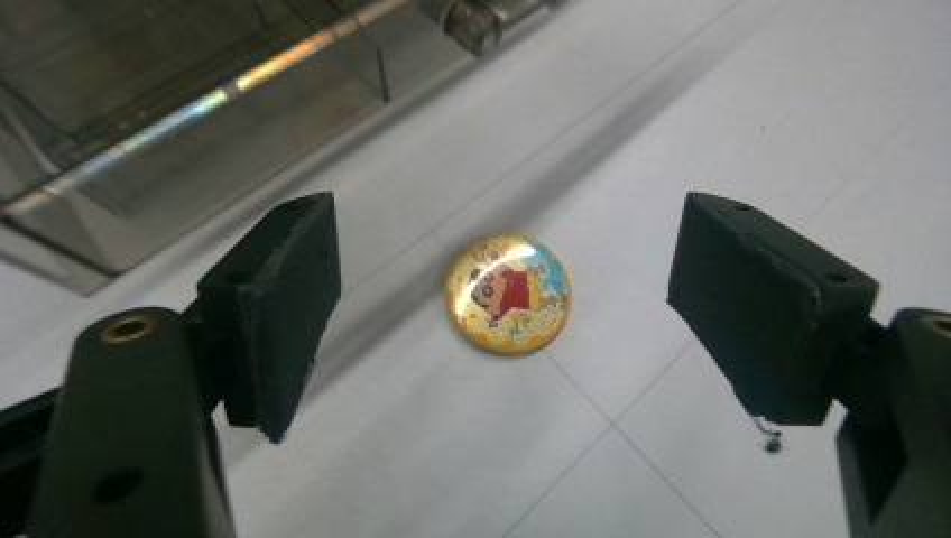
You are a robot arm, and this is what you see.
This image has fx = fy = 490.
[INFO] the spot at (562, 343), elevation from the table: 0 cm.
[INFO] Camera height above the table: 16 cm.
